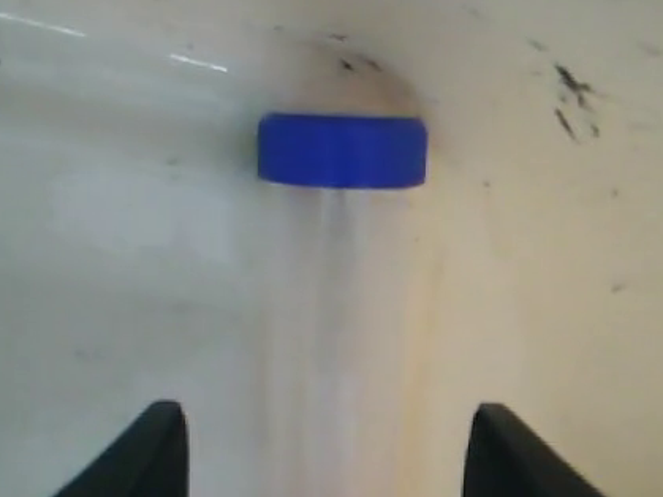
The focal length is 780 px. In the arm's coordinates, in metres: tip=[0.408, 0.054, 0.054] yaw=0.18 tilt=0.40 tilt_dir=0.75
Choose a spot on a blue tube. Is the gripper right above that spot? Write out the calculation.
Blue tube: pixel (340, 301)
Where the gripper would land: (247, 363)
Error right in the picture ≈ 0.022 m
Error up in the picture ≈ 0.013 m
Picture right, in the arm's axes = (cos(yaw), sin(yaw)) = (cos(0.18), sin(0.18)) = (0.984, 0.179)
Picture up, in the arm's axes = (-sin(yaw), cos(yaw)) = (-0.179, 0.984)
Move = error right × picture right + error up × picture up = 0.022 × (0.984, 0.179) + 0.013 × (-0.179, 0.984) = (0.019, 0.017) m
New position = tip + move = (0.408, 0.054) + (0.019, 0.017) = (0.427, 0.071) m
Length of the move = √(0.019² + 0.017²) = 0.025 m
Lined up (within 0.02 m)? 0.025 ≥ 0.02, so no
